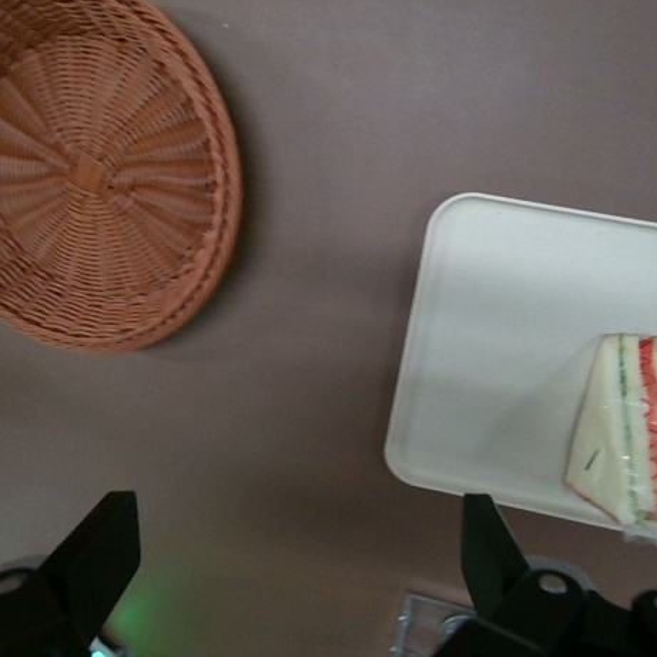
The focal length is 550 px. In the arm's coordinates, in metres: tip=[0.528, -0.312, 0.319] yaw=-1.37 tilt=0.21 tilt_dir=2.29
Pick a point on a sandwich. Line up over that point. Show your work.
Sandwich: pixel (630, 432)
Spot straight below the gripper: (396, 285)
Error right in the image ≈ 0.179 m
Error up in the image ≈ -0.093 m
Image right, in the arm's axes = (cos(yaw), sin(yaw)) = (cos(-1.37), sin(-1.37)) = (0.199, -0.980)
Image up, in the arm's axes = (-sin(yaw), cos(yaw)) = (0.980, 0.199)
Move = error right × image right + error up × image up = 0.179 × (0.199, -0.980) + (-0.093) × (0.980, 0.199) = (-0.056, -0.194) m
Target = tip + move = (0.528, -0.312) + (-0.056, -0.194) = (0.472, -0.506) m
Length of the move = √((-0.056)² + (-0.194)²) = 0.202 m
Already lined up (within 0.02 m)? 0.202 ≥ 0.02, so no
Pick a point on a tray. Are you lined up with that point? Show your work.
Tray: pixel (499, 331)
Spot straight below the gripper: (396, 285)
Error right in the image ≈ 0.087 m
Error up in the image ≈ -0.036 m
Image right, in the arm's axes = (cos(yaw), sin(yaw)) = (cos(-1.37), sin(-1.37)) = (0.199, -0.980)
Image up, in the arm's axes = (-sin(yaw), cos(yaw)) = (0.980, 0.199)
Move = error right × image right + error up × image up = 0.087 × (0.199, -0.980) + (-0.036) × (0.980, 0.199) = (-0.018, -0.092) m
Target = tip + move = (0.528, -0.312) + (-0.018, -0.092) = (0.510, -0.404) m
Length of the move = √((-0.018)² + (-0.092)²) = 0.094 m
Lined up (within 0.02 m)? 0.094 ≥ 0.02, so no
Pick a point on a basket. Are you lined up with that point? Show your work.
Basket: pixel (73, 160)
Spot straight below the gripper: (396, 285)
Error right in the image ≈ -0.275 m
Error up in the image ≈ 0.104 m
Image right, in the arm's axes = (cos(yaw), sin(yaw)) = (cos(-1.37), sin(-1.37)) = (0.199, -0.980)
Image up, in the arm's axes = (-sin(yaw), cos(yaw)) = (0.980, 0.199)
Move = error right × image right + error up × image up = -0.275 × (0.199, -0.980) + 0.104 × (0.980, 0.199) = (0.047, 0.290) m
Target = tip + move = (0.528, -0.312) + (0.047, 0.290) = (0.575, -0.022) m
Length of the move = √(0.047² + 0.290²) = 0.294 m
Lined up (within 0.02 m)? 0.294 ≥ 0.02, so no
